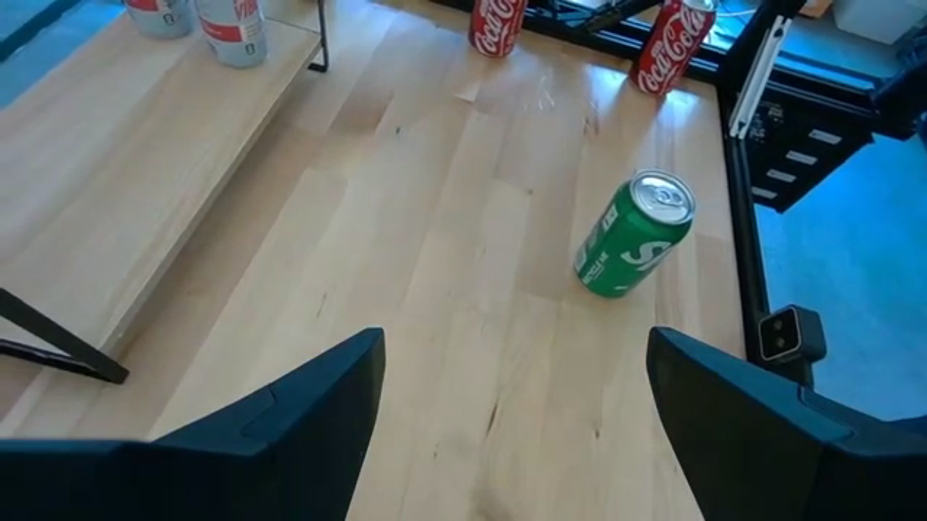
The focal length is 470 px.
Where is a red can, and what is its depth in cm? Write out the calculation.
Position in the image: (671, 34)
Edges: (651, 31), (694, 52)
Size in pixels = sqrt((694 - 651)^2 + (52 - 31)^2) = 48 px
Real size ≈ 6.0 cm
Depth = focal length * real size / size in pixels = 470 * 6.0 / 48 = 58.8 cm
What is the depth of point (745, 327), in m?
0.47
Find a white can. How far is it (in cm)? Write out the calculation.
Position in the image: (226, 23)
Edges: (205, 36), (262, 27)
Size in pixels = sqrt((262 - 205)^2 + (36 - 27)^2) = 58 px
Real size ≈ 5.4 cm
Depth = focal length * real size / size in pixels = 470 * 5.4 / 58 = 43.8 cm
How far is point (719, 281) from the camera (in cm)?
49.6
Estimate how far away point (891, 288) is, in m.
1.78
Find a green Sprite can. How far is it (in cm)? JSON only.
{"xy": [642, 226], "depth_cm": 36.3}
